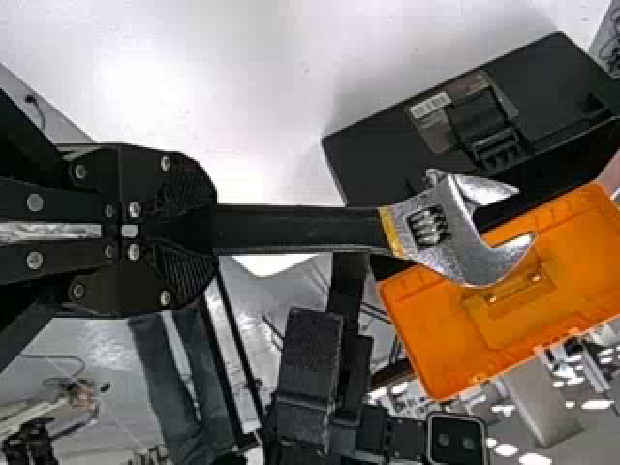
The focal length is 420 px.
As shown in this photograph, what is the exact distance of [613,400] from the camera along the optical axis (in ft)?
22.814

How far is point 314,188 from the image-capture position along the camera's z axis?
23.66 inches

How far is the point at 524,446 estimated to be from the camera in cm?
730.9

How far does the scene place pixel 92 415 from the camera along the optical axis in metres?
3.028

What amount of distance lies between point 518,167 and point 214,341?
148.4 centimetres

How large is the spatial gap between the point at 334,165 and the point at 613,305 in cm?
41.9

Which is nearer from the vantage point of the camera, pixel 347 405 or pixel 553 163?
pixel 347 405

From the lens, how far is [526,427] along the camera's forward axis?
24.515 ft

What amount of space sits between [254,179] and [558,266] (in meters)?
0.447

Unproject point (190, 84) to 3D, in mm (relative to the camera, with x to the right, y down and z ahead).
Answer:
(-106, -133, 387)

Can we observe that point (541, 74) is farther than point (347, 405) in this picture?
Yes

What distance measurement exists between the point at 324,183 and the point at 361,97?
15.4 centimetres

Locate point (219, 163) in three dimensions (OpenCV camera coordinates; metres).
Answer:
(-0.101, -0.079, 0.490)

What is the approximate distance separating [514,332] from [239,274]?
2.172 m

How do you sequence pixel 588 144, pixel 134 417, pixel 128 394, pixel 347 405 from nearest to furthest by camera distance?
pixel 347 405 < pixel 588 144 < pixel 128 394 < pixel 134 417

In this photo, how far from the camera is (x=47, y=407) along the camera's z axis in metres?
2.738

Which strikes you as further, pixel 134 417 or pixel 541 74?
pixel 134 417

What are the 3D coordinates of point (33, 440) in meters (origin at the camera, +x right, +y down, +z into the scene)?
(-1.786, 1.358, 2.899)

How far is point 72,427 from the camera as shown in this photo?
3.048 m

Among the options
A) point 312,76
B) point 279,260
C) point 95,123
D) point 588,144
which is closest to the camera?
point 95,123

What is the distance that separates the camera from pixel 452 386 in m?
0.531

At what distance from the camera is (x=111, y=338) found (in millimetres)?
2509

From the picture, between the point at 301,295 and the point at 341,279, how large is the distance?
3.006 metres
